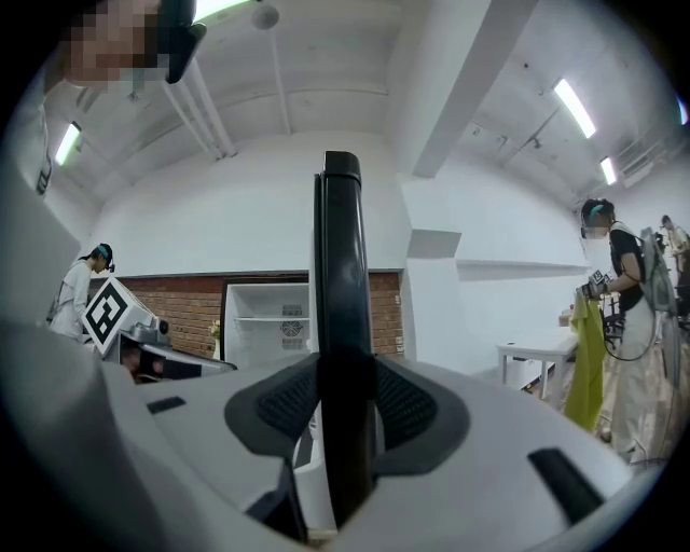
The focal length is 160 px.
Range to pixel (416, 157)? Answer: 1.02 m.
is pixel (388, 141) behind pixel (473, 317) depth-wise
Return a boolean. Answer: True
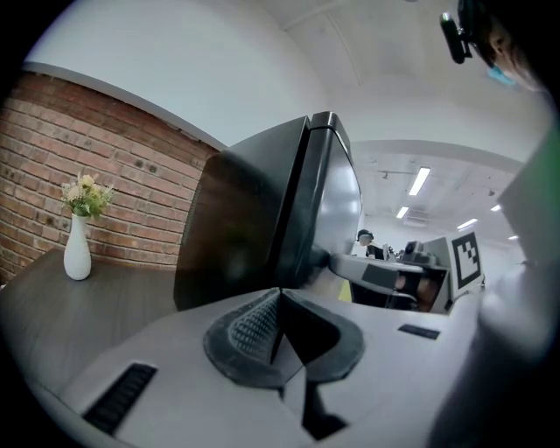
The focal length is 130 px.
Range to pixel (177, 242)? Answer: 0.59 m.
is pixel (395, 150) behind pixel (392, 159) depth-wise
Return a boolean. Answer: False
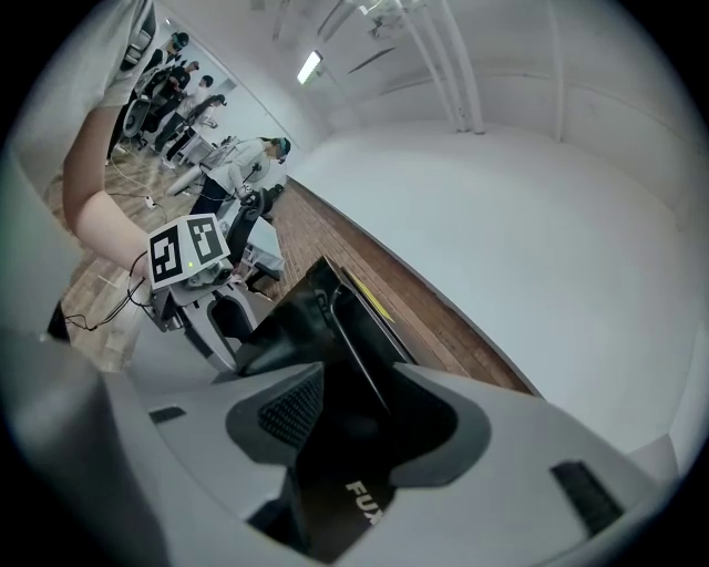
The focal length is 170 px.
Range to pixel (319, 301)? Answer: 0.13 m.
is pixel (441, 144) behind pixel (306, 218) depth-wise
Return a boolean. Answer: False
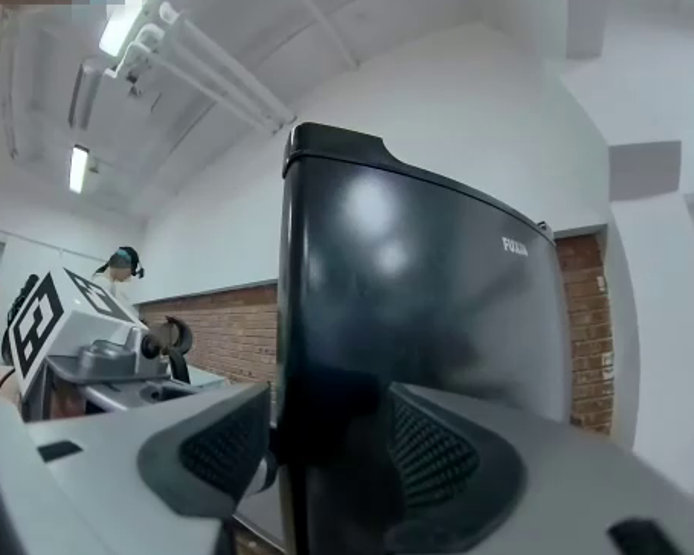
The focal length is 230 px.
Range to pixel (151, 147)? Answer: 2.08 m.
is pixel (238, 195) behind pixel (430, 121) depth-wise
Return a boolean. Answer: True
